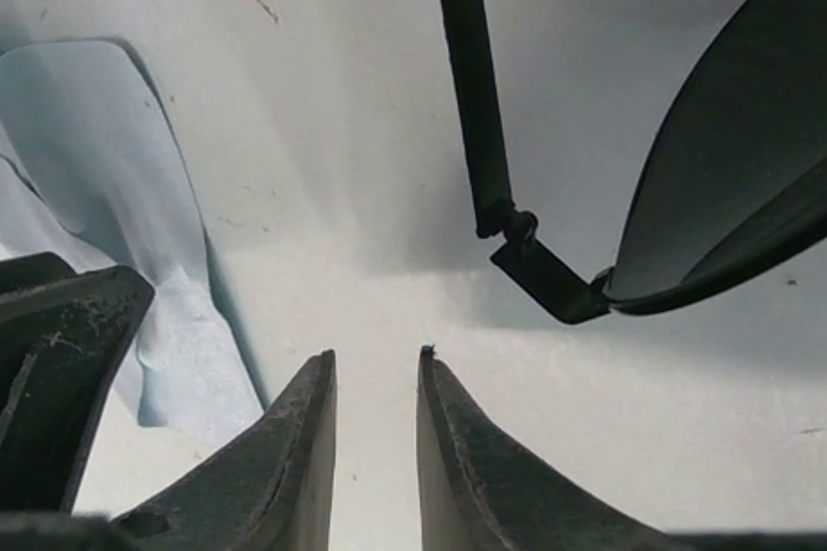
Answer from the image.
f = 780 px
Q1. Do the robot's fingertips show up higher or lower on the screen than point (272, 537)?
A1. Higher.

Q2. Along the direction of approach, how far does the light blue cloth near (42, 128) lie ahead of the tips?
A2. Around 8.2 centimetres.

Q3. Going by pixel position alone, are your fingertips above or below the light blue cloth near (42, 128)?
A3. Below.

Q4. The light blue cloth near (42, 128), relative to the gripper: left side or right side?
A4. Left.

